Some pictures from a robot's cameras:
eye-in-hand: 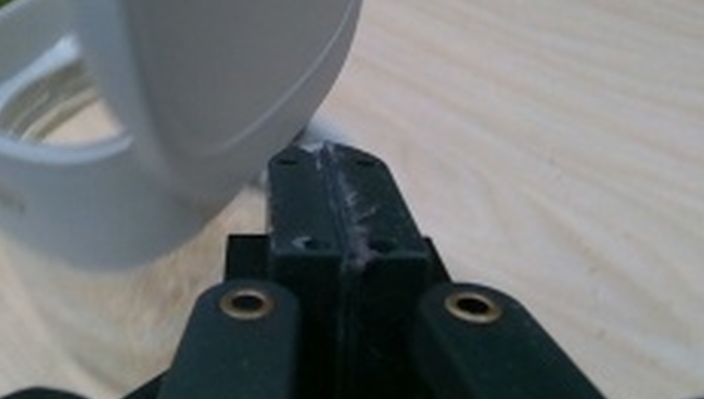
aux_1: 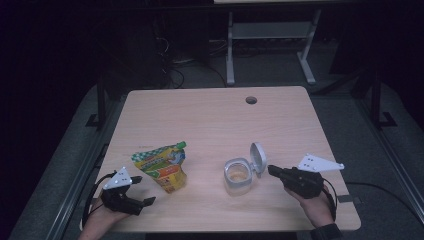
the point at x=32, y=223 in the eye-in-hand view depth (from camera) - 0.144 meters
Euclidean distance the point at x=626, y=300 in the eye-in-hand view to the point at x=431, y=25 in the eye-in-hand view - 0.177 meters
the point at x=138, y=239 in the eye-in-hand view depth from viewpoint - 0.146 meters
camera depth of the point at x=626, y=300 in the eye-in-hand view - 0.228 meters
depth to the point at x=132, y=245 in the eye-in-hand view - 0.147 meters
